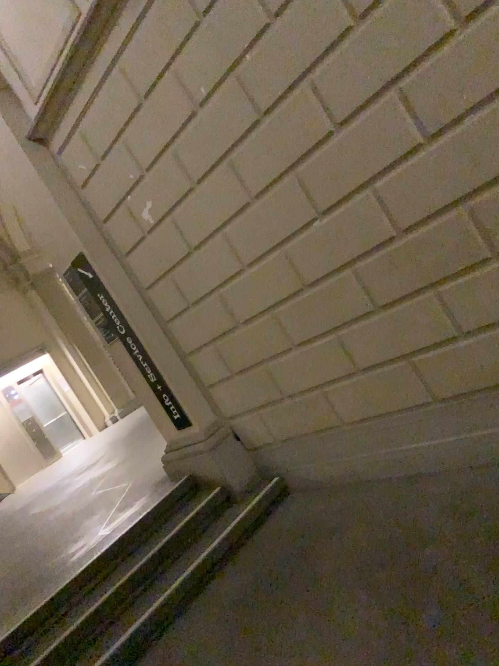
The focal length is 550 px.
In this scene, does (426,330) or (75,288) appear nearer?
(426,330)

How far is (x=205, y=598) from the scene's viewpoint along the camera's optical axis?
309 centimetres

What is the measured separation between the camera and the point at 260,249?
3.12 meters

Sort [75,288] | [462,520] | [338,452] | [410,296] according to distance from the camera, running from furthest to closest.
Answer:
[75,288] → [338,452] → [410,296] → [462,520]

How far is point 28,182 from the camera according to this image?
413 cm

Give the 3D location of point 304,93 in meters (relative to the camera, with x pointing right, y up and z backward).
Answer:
(0.26, 1.06, -2.53)

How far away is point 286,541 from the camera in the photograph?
3.21m

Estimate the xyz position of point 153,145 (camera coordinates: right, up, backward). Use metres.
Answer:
(-0.56, 1.07, -3.29)

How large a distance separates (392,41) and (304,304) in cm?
137

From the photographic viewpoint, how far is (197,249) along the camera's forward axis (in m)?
3.44

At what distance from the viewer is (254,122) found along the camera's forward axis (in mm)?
2764

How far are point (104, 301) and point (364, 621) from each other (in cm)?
279

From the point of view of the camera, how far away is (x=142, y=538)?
3.79 metres

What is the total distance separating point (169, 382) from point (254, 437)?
0.74 meters

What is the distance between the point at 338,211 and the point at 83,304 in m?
2.36

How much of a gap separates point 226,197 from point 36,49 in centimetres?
173

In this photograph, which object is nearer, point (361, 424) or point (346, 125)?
point (346, 125)

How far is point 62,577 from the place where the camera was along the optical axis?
4035 mm

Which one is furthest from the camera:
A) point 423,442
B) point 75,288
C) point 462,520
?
point 75,288

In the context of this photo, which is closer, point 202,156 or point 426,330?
point 426,330

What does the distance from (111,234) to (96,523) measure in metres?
2.38

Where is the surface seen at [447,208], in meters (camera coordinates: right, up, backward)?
(0.85, 0.50, -2.35)

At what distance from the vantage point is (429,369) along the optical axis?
2771 mm
